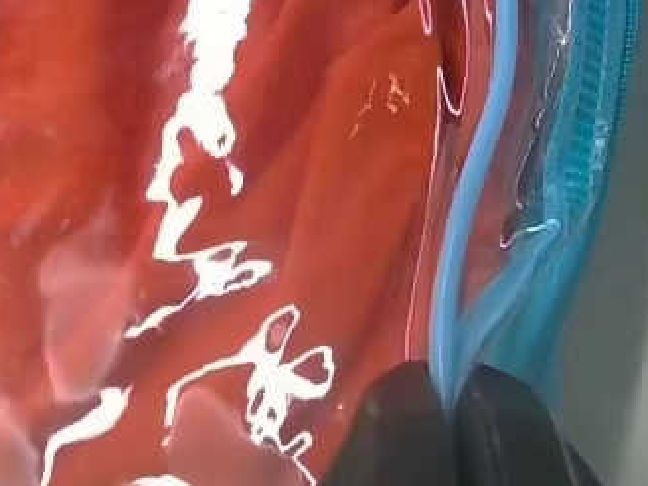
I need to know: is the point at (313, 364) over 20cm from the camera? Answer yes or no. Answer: no
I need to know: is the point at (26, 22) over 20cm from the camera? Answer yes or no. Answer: no
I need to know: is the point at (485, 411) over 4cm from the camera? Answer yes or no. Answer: yes
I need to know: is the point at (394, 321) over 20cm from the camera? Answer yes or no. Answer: no
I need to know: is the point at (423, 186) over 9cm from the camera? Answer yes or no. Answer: yes
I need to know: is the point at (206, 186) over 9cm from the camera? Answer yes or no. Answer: yes
